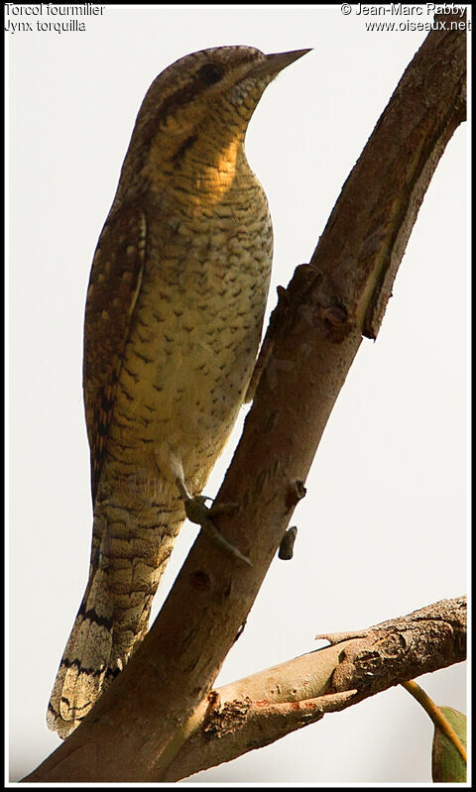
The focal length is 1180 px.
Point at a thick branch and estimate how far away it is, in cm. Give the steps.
Location: (275, 435)
Opposite edges: (114, 780), (459, 37)
Apparent size = sqrt((459 - 114)**2 + (780 - 37)**2) = 819 px
Actual size ~ 17.3 cm
Distance = focal length * actual size / apparent size = 1180 * 17.3 / 819 = 24.9 cm
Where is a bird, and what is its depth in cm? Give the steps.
Location: (166, 343)
Opposite edges: (66, 735), (230, 46)
Apparent size = sqrt((230 - 66)**2 + (735 - 46)**2) = 708 px
Actual size ~ 16.6 cm
Distance = focal length * actual size / apparent size = 1180 * 16.6 / 708 = 27.7 cm
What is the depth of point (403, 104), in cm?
25.0
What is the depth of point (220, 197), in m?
0.274
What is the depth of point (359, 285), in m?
0.247
